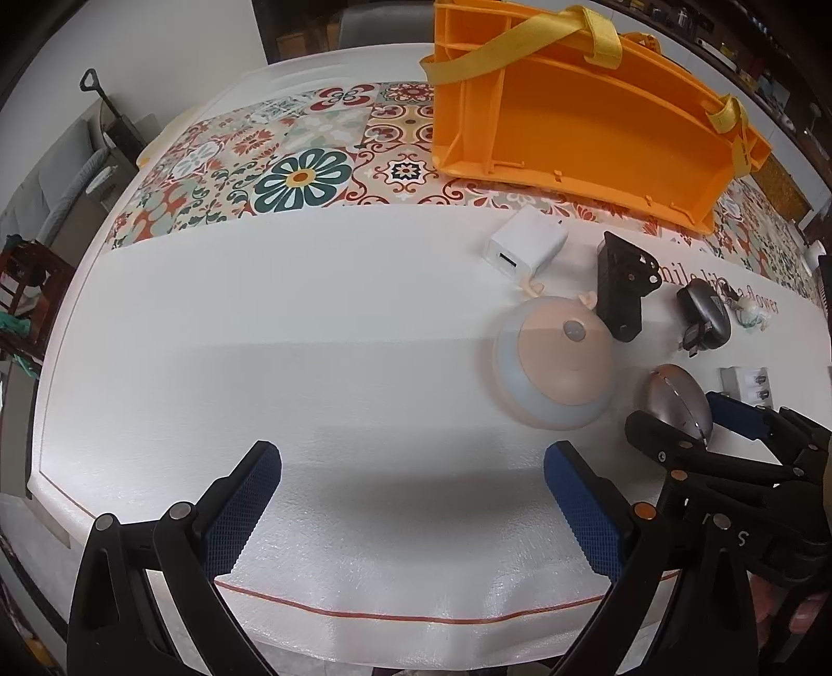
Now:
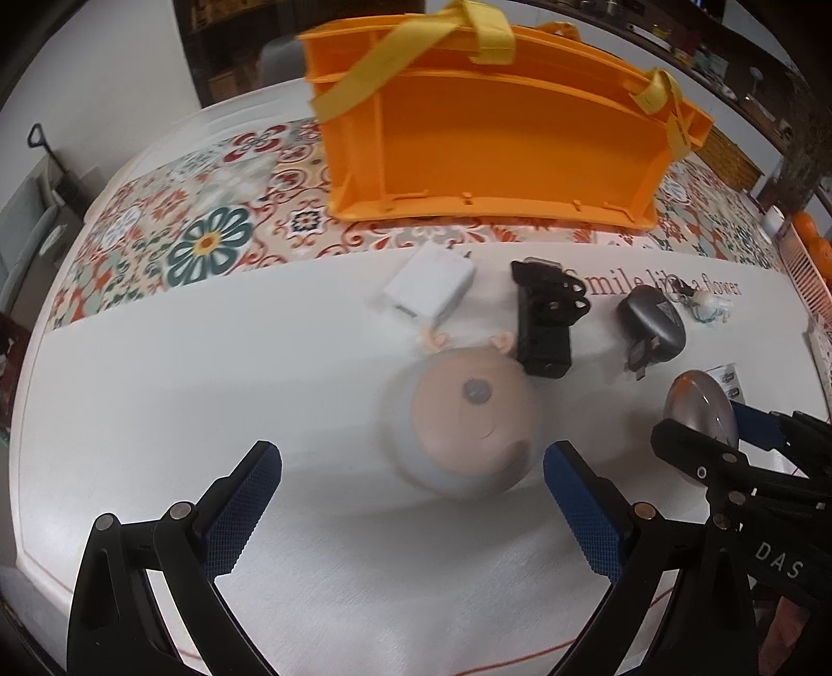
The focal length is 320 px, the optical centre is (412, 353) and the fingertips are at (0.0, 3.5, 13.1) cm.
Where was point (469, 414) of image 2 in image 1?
[567, 349]
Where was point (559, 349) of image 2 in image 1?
[632, 314]
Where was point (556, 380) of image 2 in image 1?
[625, 344]
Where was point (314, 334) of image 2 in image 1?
[419, 268]
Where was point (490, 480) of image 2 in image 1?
[576, 412]
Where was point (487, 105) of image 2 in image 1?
[588, 99]
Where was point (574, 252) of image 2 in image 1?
[643, 241]
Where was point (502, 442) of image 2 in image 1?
[589, 379]
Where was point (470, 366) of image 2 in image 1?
[568, 310]
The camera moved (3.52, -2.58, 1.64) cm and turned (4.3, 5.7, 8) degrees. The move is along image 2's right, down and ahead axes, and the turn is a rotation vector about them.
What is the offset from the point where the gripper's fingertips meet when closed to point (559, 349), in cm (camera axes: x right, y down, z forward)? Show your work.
In image 1: (632, 314)
Lens distortion: too large to triangulate
Depth ≈ 15.7 cm
Right of the camera ≈ 7.8 cm
Down from the camera ≈ -0.2 cm
From the fingertips = (right, down, depth) − fingertips = (7.8, -0.2, 15.7) − (0.0, 3.5, 13.1) = (7.8, -3.7, 2.6) cm
If I closed now, would that point be between the fingertips? no
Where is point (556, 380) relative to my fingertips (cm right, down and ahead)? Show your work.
In image 1: (625, 344)
Lens distortion: too large to triangulate
Depth ≈ 17.0 cm
Right of the camera ≈ 8.3 cm
Down from the camera ≈ 1.6 cm
From the fingertips = (right, down, depth) − fingertips = (8.3, 1.6, 17.0) − (0.0, 3.5, 13.1) = (8.3, -1.9, 3.9) cm
If I closed now, would that point be between the fingertips? no
